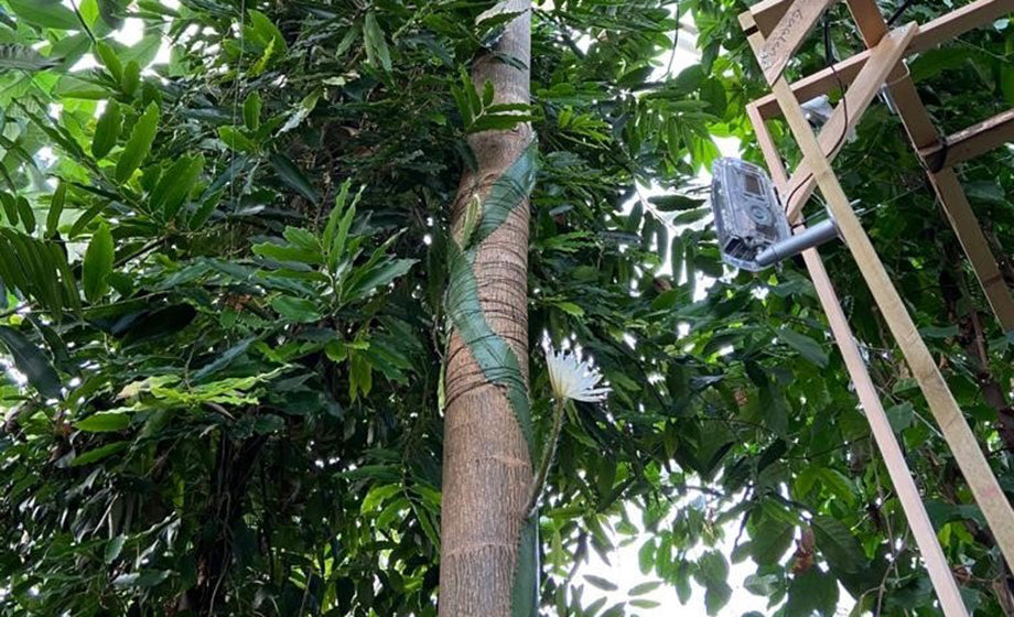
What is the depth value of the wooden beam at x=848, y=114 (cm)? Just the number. 237.1
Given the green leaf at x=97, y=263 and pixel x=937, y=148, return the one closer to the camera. green leaf at x=97, y=263
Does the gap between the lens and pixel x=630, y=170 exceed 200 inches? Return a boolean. False
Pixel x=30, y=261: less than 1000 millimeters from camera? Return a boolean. False
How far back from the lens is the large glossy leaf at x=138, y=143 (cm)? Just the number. 221.9
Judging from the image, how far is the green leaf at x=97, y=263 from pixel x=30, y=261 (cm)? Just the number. 9.6
